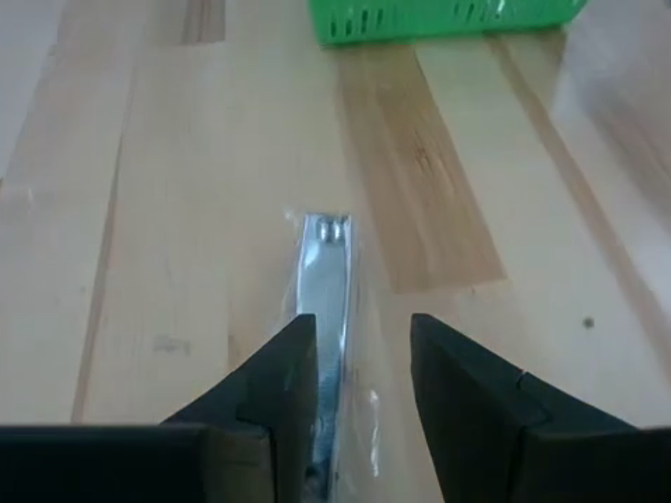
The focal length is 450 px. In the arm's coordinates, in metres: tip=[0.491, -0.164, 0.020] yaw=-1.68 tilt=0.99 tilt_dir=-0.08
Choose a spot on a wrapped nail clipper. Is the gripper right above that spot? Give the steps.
Wrapped nail clipper: pixel (326, 285)
Going straight down, the gripper lands at: (368, 374)
Offset right in the picture ≈ -0.012 m
Offset up in the picture ≈ 0.023 m
Picture right, in the arm's axes = (cos(yaw), sin(yaw)) = (cos(-1.68), sin(-1.68)) = (-0.109, -0.994)
Picture up, in the arm's axes = (-sin(yaw), cos(yaw)) = (0.994, -0.109)
Move = offset right · picture right + offset up · picture up = -0.012 · (-0.109, -0.994) + 0.023 · (0.994, -0.109) = (0.024, 0.009) m
Target = tip + move = (0.491, -0.164) + (0.024, 0.009) = (0.515, -0.155) m
Length of the move = √(0.024² + 0.009²) = 0.026 m
Lined up (within 0.02 m)? 0.026 ≥ 0.02, so no
